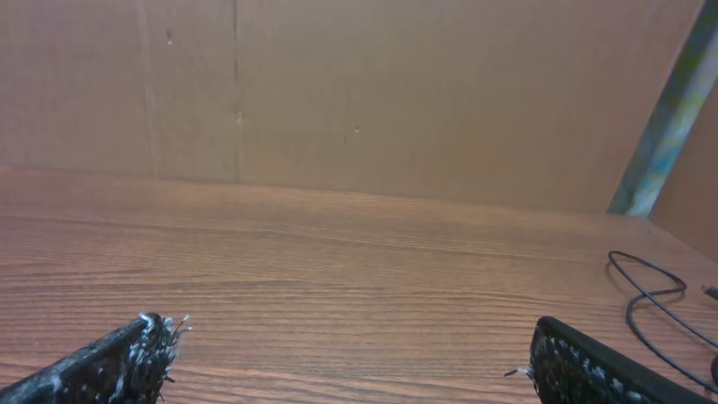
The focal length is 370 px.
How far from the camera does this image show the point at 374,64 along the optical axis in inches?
22.00

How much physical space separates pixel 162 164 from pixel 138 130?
0.064 meters

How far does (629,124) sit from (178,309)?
71.7 cm

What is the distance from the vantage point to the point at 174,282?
38.6cm

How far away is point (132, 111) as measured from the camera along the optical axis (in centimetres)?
58.4

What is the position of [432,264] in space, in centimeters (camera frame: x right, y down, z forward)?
(9.7, 8.1, 46.2)

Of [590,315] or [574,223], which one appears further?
[574,223]

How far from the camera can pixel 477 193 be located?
65.0 centimetres

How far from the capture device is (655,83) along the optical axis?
574 millimetres

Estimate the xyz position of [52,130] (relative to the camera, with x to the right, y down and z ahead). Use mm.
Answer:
(-501, -114, 594)

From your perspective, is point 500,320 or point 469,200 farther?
point 469,200

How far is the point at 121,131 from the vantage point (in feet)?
1.958

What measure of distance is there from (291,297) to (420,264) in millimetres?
170

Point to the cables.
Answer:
(647, 292)

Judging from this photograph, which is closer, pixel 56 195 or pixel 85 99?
pixel 56 195

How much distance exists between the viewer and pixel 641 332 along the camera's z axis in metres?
0.382

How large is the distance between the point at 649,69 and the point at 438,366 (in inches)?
22.78

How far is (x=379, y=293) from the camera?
0.402m

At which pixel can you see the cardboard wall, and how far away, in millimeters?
(393, 101), 582 millimeters
